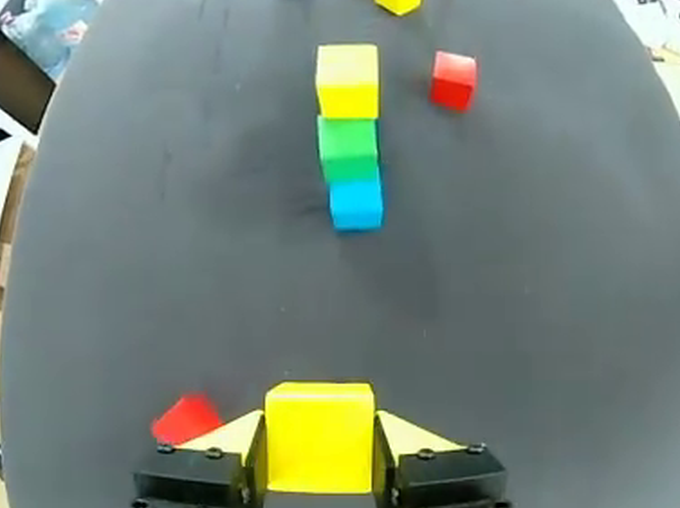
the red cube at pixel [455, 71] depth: 23 cm
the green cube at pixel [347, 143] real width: 3 cm
